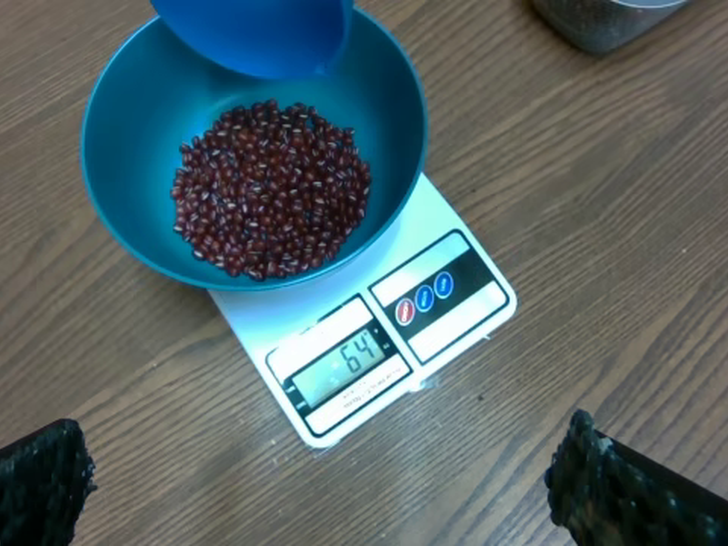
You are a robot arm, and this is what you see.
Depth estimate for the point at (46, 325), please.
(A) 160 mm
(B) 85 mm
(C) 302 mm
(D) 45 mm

C

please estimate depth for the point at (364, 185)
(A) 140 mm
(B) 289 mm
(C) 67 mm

B

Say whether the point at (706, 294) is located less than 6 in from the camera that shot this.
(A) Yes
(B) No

B

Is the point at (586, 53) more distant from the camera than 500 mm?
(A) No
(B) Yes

A

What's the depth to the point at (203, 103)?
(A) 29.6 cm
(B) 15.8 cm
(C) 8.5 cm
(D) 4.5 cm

A

